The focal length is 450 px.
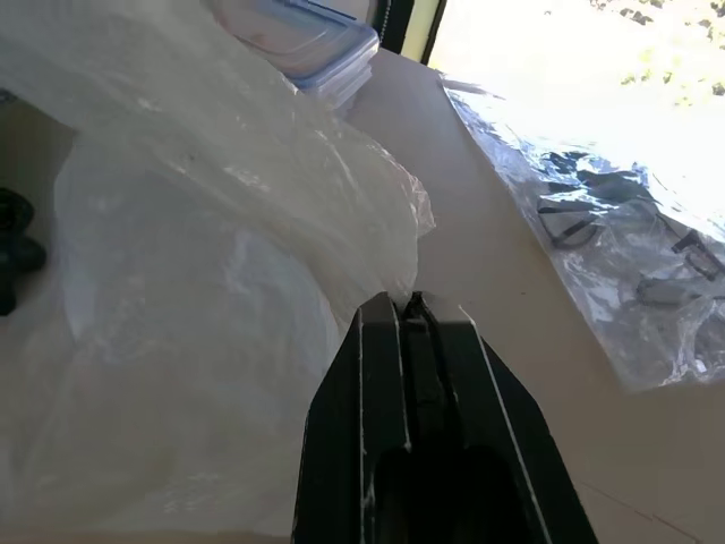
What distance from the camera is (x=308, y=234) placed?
0.11 metres

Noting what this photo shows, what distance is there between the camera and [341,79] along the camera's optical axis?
29.3cm

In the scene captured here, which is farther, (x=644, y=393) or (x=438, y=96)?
(x=438, y=96)

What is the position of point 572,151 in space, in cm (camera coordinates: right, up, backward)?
(19.8, 10.9, -40.8)

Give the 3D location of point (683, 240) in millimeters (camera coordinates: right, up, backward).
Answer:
(226, 20, -306)

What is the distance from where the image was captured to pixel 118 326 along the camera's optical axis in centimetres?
17.1

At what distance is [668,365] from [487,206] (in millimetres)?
156

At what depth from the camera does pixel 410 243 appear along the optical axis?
101 millimetres

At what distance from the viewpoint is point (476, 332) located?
0.235 ft

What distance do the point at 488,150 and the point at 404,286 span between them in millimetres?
339

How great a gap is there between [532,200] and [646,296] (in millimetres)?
107

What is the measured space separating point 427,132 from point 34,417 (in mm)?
349

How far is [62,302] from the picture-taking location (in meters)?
0.19

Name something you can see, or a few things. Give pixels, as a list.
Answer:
- crumpled clear wrapper [611, 238]

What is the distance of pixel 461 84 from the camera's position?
474 millimetres

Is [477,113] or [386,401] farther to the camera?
[477,113]

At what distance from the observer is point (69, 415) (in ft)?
0.56

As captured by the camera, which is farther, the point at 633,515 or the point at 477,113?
the point at 477,113
